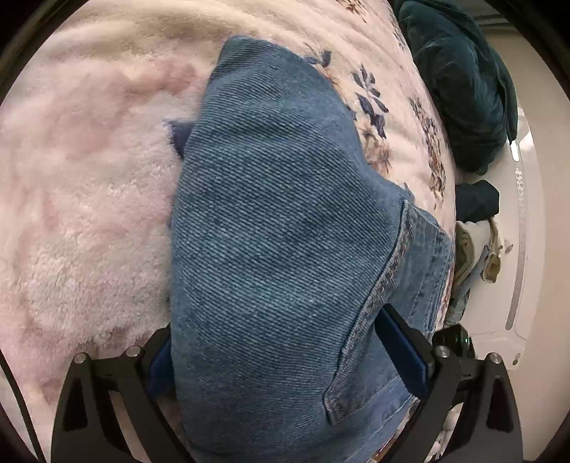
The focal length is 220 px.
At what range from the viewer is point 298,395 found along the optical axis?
2.98 inches

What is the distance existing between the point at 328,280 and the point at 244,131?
63mm

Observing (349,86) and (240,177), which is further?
(349,86)

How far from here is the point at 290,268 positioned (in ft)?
0.24

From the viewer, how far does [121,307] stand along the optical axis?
0.217ft

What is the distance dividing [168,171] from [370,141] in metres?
0.17

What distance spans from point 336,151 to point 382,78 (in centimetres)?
21.8

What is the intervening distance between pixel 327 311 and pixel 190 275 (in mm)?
51

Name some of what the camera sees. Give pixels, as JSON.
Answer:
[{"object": "dark teal blanket", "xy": [464, 89]}, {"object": "fluffy floral blanket", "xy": [81, 200]}]

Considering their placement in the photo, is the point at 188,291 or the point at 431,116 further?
the point at 431,116

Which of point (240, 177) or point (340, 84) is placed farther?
point (340, 84)

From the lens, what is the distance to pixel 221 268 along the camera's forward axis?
6.8 cm

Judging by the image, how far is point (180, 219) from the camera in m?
0.07

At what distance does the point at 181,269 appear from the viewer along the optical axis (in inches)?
2.75

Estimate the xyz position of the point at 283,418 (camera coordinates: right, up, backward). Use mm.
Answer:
(-1, -78, -73)

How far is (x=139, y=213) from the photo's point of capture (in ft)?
0.23

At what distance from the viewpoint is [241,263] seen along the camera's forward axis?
70mm

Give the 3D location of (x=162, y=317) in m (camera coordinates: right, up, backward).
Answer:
(-0.053, -0.033, -0.080)
